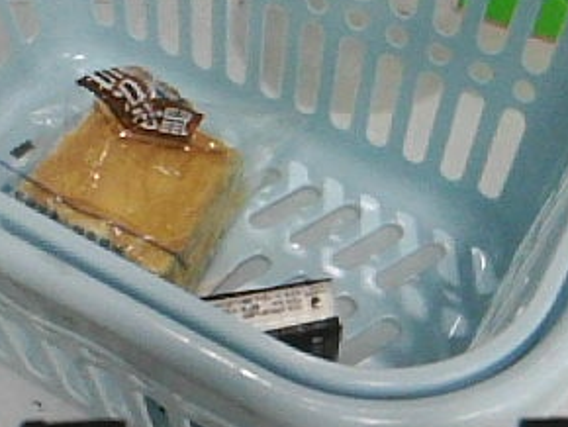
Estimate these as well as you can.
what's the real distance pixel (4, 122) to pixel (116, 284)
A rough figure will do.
0.29 m
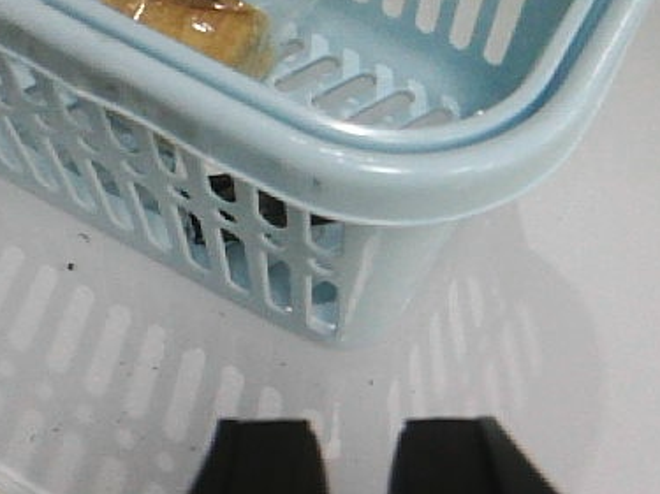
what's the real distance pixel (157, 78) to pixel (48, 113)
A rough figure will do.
0.11 m
